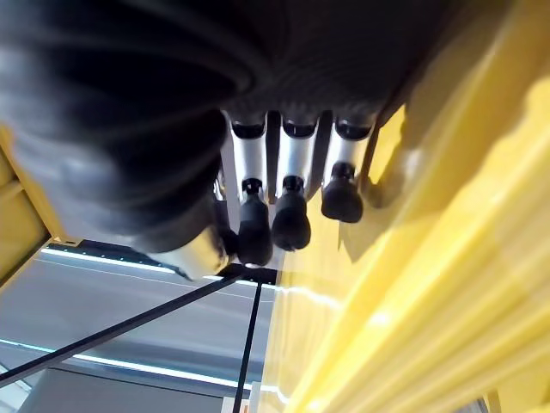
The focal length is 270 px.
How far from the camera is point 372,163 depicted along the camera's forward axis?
0.131 metres

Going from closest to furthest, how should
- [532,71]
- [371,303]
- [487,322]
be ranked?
[532,71] → [487,322] → [371,303]

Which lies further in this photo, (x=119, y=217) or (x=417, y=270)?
(x=417, y=270)

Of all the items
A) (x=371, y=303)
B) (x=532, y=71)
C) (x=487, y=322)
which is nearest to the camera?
(x=532, y=71)

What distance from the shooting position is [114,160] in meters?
0.060

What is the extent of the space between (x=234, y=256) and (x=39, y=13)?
0.094 metres

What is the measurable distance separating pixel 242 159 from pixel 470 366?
123mm

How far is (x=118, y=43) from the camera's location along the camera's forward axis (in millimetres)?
49

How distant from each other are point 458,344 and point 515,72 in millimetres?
93

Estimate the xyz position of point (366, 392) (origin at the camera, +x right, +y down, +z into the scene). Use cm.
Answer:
(5.1, 8.5, 13.4)

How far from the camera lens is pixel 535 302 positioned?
8.7 centimetres

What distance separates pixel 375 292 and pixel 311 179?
0.064 metres

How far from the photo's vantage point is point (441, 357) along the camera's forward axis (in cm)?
10.9

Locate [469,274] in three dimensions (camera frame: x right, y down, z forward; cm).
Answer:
(7.0, 1.9, 9.2)

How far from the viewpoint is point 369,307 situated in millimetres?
138

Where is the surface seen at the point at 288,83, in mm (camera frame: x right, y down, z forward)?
(8, -41, 82)

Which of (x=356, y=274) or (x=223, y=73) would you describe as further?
(x=356, y=274)

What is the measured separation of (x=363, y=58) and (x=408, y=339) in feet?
0.347

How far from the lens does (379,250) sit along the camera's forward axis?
12.9 centimetres

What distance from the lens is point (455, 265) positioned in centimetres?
9.2

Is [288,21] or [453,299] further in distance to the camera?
[453,299]

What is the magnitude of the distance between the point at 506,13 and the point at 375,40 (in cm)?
2.9

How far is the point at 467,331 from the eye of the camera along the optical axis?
0.100 m
